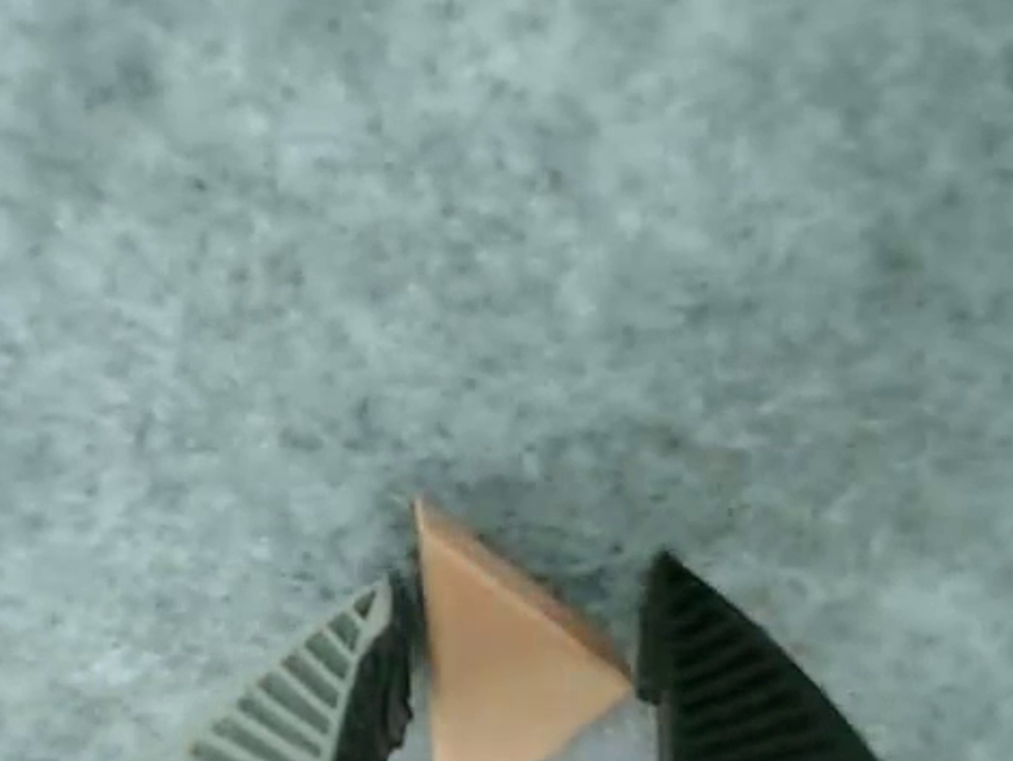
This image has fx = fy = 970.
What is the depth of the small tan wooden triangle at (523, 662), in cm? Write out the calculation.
Physical size ≈ 2.3 cm
Edges: (431, 669), (616, 656)
Size in pixels = √((616 − 431)² + (669 − 656)²) = 185 px
Distance from the camera = focal length × physical size / size in pixels = 970 × 2.3 / 185 = 12.1 cm
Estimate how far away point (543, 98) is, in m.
0.100
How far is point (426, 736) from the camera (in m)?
0.133
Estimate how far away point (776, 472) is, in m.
0.120
